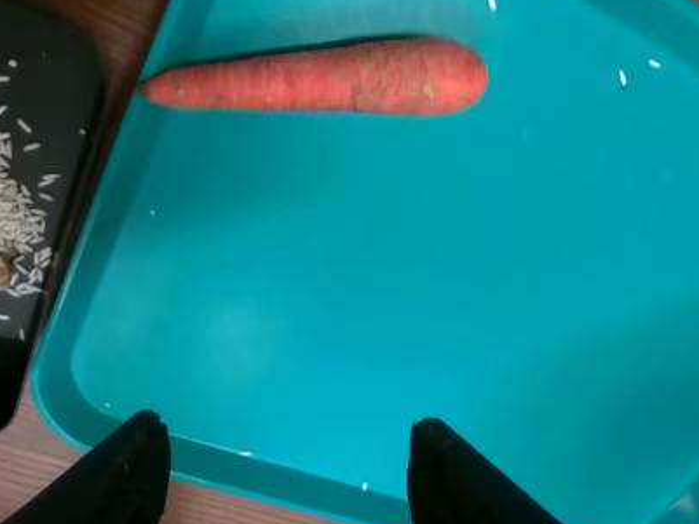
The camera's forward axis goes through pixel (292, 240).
Give me the position of the carrot, taking the gripper's closed fingertip point as the reference, in cm along the camera axes (x right, y down, z forward).
(4.3, -9.3, 10.9)
